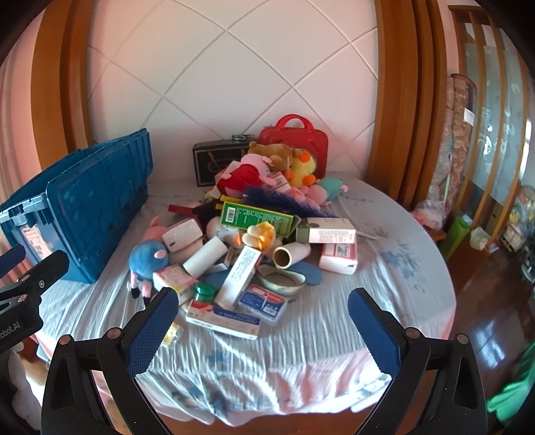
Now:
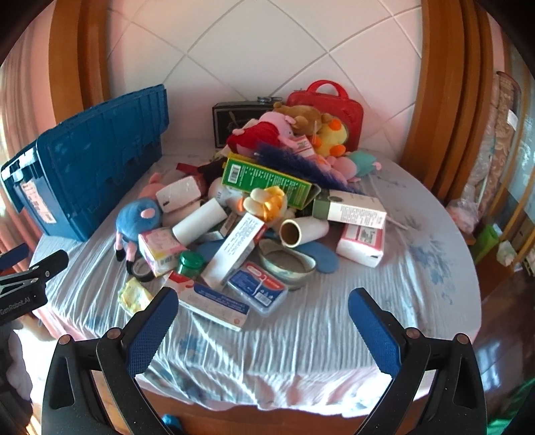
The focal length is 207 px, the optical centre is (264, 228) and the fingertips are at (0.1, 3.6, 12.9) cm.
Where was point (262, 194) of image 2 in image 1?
[256, 230]
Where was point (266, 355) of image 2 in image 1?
[281, 354]
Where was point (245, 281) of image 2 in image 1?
[253, 299]
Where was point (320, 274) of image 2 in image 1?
[310, 286]
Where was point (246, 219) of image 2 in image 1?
[245, 251]
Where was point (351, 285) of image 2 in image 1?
[336, 291]
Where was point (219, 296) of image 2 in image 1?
[235, 314]
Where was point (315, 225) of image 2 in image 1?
[299, 248]
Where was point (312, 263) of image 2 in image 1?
[302, 278]
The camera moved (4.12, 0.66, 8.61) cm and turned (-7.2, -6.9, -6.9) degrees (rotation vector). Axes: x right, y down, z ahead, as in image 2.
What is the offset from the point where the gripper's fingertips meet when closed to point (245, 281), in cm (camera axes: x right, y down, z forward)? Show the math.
Same point in image 1: (253, 299)
Lens distortion: small
Without the rotation = (253, 299) rotated by (7.2, 6.9, 6.9) degrees = (271, 271)
Shift in x = 271 - 245 = 26 px
Pixels from centre = 271 - 264 = 7 px
Depth = (focal length * move right - pixels from centre * move ahead) / shift = (207 * 4.12 - 7 * 8.61) / 26 = (852.84 - 60.27) / 26 = 792.57 / 26 = 30.5 cm
Right of the camera ≈ -2.9 cm
Down from the camera ≈ 8.0 cm
Offset = (right, down, depth) - fingertips = (-2.9, 8.0, 30.5) - (0.1, 3.6, 12.9) = (-3.0, 4.4, 17.6) cm
Between the fingers? no
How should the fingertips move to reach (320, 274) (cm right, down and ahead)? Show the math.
Same point in image 1: (310, 286)
Lens distortion: small
Without the rotation = (310, 286) rotated by (7.2, 6.9, 6.9) degrees = (329, 267)
Shift in x = 329 - 320 = 9 px, too small to triangulate
Estimated depth ≈ 35.4 cm
Right of the camera ≈ 10.1 cm
Down from the camera ≈ 8.3 cm
Offset = (right, down, depth) - fingertips = (10.1, 8.3, 35.4) - (0.1, 3.6, 12.9) = (10.0, 4.7, 22.5) cm
Between the fingers? no
